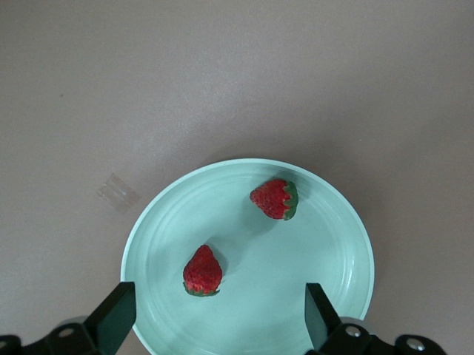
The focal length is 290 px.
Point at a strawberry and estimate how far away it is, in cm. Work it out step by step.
Pixel: (275, 197)
Edges: (251, 192), (297, 203)
Apparent size = sqrt((297 - 251)^2 + (203 - 192)^2) = 47 px
True size ≈ 3.6 cm
Distance from the camera = focal length * true size / apparent size = 290 * 3.6 / 47 = 22.2 cm
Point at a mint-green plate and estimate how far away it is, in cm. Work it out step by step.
Pixel: (269, 257)
Edges: (123, 257), (372, 257)
Apparent size = 372 - 123 = 249 px
True size ≈ 19.0 cm
Distance from the camera = focal length * true size / apparent size = 290 * 19.0 / 249 = 22.1 cm
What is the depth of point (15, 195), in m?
0.228
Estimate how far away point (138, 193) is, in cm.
23.2
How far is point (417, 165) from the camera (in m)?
0.237
